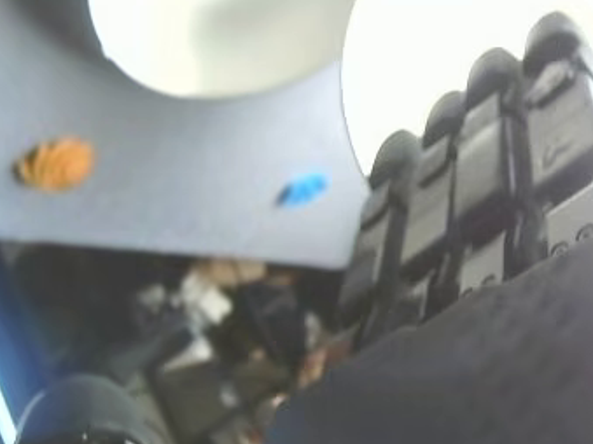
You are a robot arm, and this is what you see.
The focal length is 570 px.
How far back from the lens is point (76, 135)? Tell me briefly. Looks like 0.377 metres.
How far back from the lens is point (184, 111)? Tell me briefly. Looks like 0.406 metres.
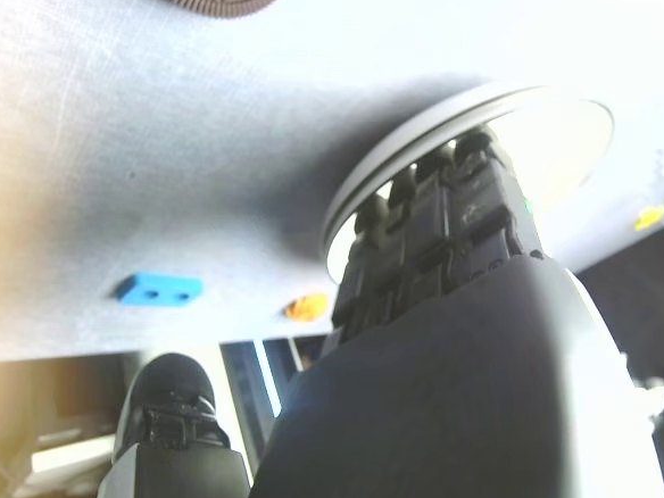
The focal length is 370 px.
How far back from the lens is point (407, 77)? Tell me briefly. Looks like 0.174 metres.
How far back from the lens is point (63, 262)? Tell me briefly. Looks like 0.197 metres.
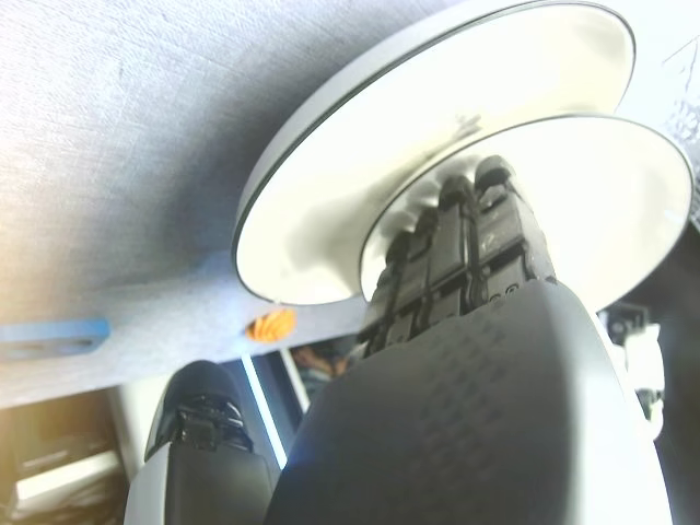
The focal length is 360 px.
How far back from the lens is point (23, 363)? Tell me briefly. Looks like 0.187 metres.
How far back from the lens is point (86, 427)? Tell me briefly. Looks like 0.586 metres.
